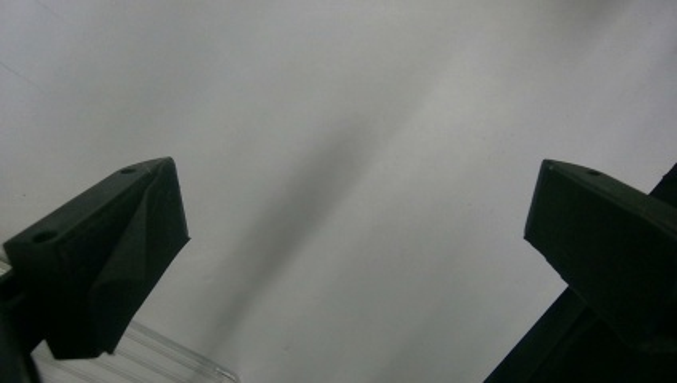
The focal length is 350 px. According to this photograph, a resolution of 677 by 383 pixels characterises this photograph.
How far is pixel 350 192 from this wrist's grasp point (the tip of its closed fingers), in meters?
0.063

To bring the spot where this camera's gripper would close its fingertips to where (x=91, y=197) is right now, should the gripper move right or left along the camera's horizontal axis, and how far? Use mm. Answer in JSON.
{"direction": "left", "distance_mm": 51}

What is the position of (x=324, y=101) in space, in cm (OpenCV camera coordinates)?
(-0.6, -4.2, 16.0)

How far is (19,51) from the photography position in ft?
0.457

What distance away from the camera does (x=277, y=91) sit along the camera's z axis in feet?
0.513

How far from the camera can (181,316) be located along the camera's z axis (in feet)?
0.563

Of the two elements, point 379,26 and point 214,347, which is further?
point 214,347

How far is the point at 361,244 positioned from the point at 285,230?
39 mm

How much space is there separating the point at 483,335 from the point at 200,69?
0.203 m

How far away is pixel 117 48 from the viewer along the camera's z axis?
144 mm

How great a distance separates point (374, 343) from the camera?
0.621 ft

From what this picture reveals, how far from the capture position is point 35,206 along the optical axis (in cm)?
15.2

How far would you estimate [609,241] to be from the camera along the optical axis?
7.0cm

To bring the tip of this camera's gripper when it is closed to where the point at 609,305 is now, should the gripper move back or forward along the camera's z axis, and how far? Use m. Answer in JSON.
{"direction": "back", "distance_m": 0.037}

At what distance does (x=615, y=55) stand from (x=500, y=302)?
142 mm

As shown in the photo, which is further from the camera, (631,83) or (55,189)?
(631,83)

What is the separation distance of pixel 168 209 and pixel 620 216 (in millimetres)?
96

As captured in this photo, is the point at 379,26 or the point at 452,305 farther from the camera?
the point at 452,305

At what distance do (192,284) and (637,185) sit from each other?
9.62 inches

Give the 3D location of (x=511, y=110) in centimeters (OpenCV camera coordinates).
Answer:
(8.7, -4.1, 17.3)

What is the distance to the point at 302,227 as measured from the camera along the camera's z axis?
0.171m

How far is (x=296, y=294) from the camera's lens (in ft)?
0.582

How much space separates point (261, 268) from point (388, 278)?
0.066 metres

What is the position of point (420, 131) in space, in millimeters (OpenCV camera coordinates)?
(40, -29, 169)

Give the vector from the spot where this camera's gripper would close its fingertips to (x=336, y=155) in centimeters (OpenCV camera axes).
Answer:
(-0.6, -1.3, 5.8)
